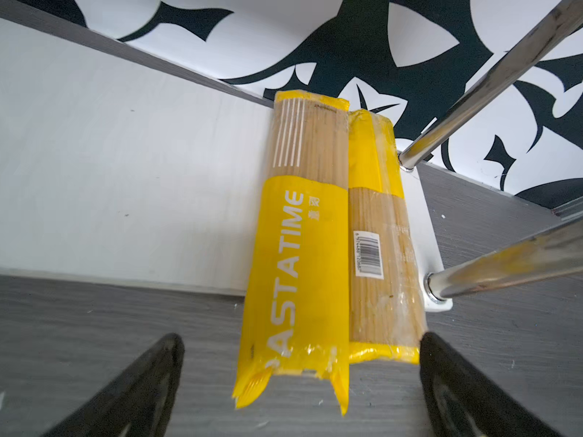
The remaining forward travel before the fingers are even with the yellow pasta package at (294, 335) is 44 mm.
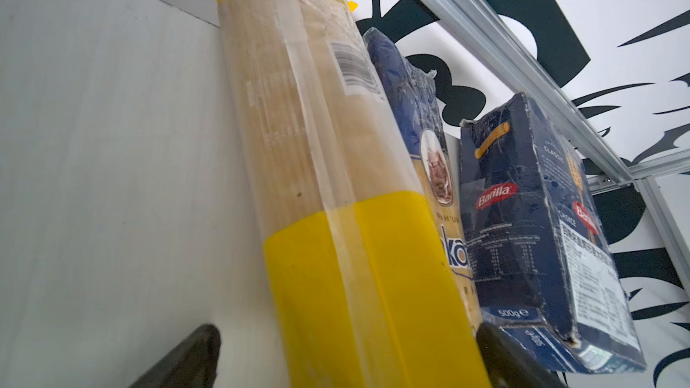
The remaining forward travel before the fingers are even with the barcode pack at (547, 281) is 66 mm.
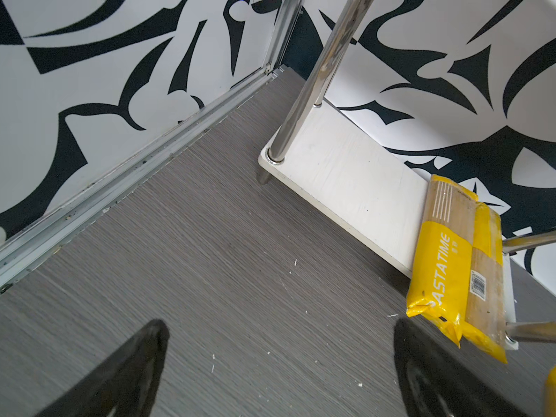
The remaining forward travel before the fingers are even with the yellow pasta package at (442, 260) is 211 mm.
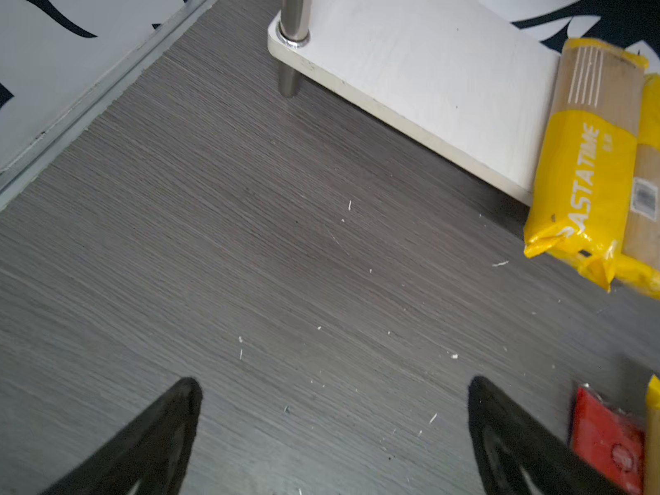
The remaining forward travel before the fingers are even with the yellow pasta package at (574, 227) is 146 mm.
